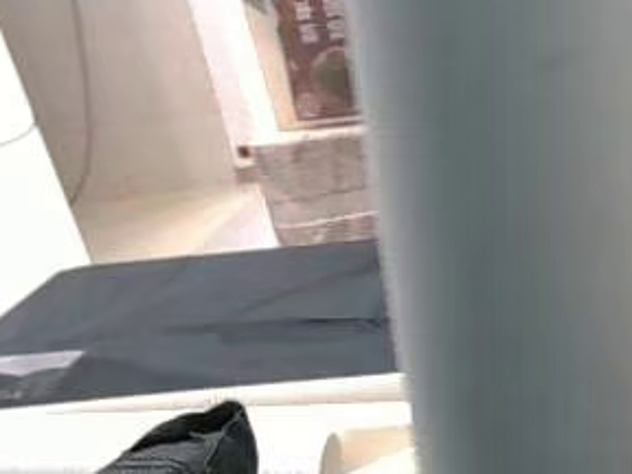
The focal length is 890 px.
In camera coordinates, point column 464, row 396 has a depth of 0.073 metres.
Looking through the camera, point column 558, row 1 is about 0.061 metres away.
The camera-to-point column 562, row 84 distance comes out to 0.062 metres.
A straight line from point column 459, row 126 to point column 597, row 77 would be 0.011 metres long.
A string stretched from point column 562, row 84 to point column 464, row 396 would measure 0.027 metres.
